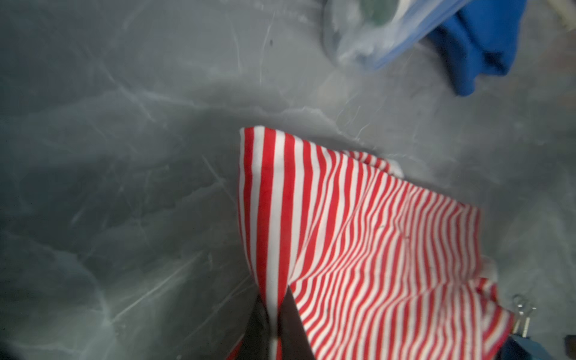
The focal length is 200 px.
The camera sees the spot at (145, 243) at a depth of 13.4 cm.
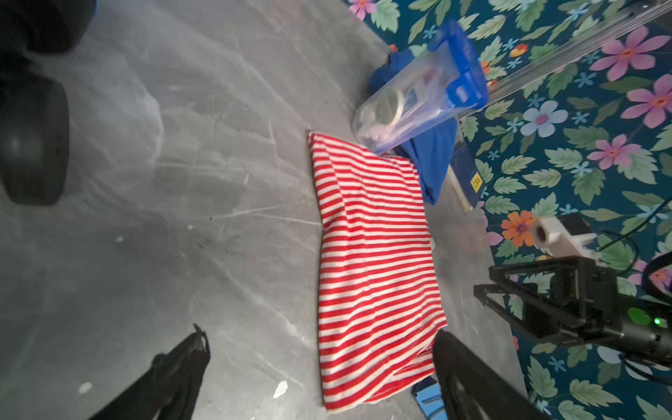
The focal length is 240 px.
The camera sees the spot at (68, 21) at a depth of 11.5 cm.
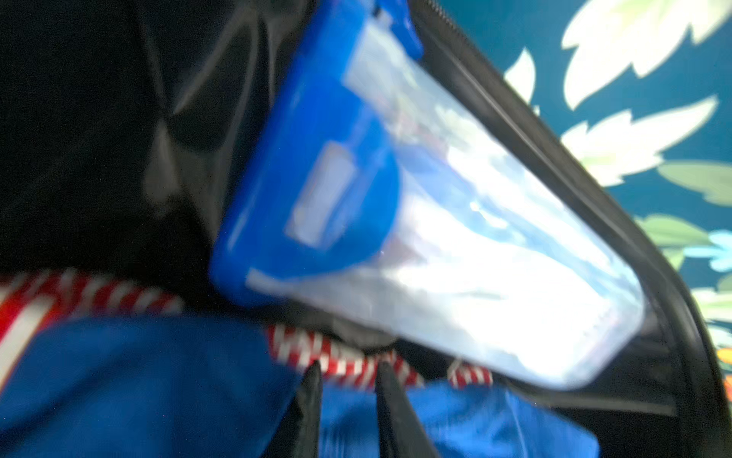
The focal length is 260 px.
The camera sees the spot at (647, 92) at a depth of 11.1 cm.
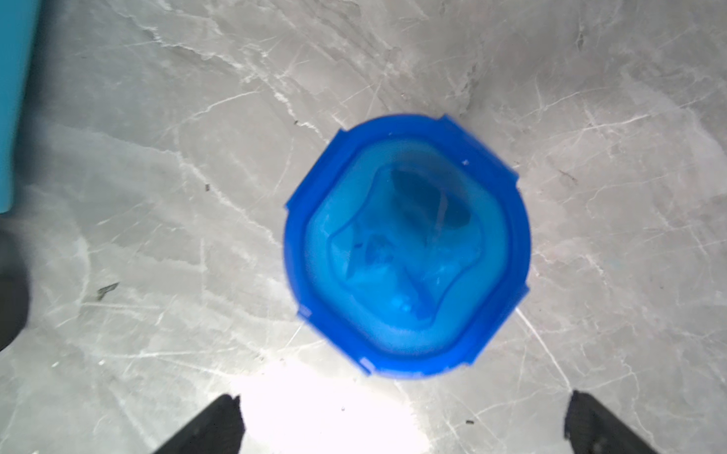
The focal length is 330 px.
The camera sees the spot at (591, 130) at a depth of 23.5 cm.
